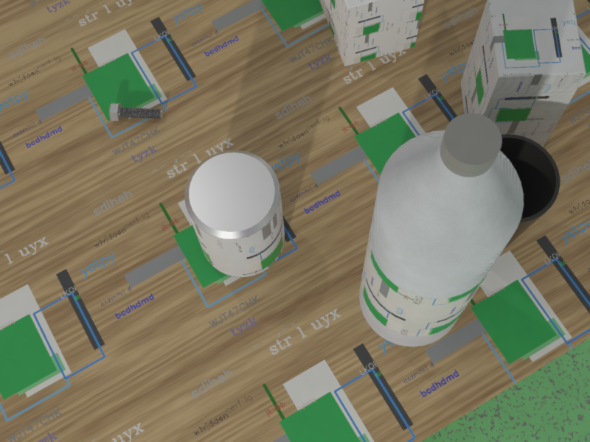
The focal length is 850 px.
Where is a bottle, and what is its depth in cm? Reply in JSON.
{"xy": [437, 229], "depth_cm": 48.6}
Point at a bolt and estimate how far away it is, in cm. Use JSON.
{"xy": [133, 113], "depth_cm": 78.9}
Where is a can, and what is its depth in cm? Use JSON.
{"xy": [236, 212], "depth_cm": 64.7}
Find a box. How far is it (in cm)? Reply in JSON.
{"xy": [524, 65], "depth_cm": 65.4}
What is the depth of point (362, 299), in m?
0.71
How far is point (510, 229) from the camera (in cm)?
50.3
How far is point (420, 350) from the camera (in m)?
0.72
